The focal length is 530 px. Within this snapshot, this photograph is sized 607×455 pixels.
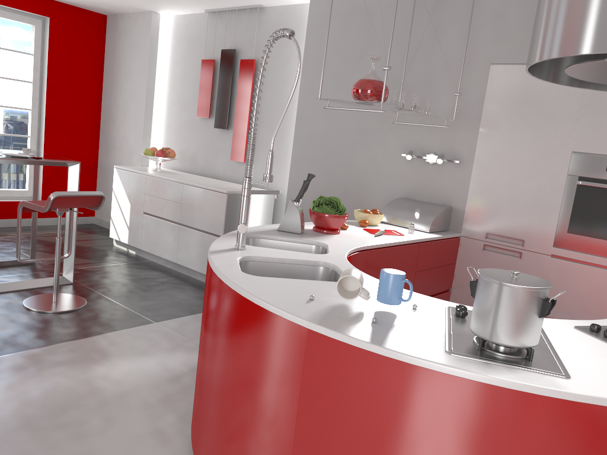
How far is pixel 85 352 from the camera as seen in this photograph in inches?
122

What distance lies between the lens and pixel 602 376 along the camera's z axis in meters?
1.33

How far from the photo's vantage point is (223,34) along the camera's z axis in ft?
17.9

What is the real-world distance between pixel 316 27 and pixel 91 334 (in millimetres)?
2964

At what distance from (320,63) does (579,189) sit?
225 centimetres

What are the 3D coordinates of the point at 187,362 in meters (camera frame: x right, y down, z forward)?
(-0.69, 0.80, 3.12)

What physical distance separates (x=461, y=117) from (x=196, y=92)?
3183 mm

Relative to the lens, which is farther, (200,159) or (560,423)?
(200,159)

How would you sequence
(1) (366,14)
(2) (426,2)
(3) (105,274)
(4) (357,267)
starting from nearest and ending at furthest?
(4) (357,267) < (2) (426,2) < (1) (366,14) < (3) (105,274)

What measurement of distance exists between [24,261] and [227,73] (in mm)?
2702

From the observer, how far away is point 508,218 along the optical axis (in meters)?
3.46

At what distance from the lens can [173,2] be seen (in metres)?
5.34

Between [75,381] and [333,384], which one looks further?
[75,381]

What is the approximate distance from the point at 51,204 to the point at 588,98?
3430mm

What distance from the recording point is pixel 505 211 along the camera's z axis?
3472 mm

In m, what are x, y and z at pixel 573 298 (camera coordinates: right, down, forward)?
(1.66, 0.44, 3.23)

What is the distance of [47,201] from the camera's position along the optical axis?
11.3 feet

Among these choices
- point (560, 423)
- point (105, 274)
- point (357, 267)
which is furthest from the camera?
point (105, 274)

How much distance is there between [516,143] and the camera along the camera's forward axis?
341 centimetres

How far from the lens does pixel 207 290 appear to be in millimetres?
2050

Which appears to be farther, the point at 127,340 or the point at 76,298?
the point at 76,298

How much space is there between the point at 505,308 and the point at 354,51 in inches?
128

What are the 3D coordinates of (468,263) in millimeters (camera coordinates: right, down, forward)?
(1146, 249, 3648)
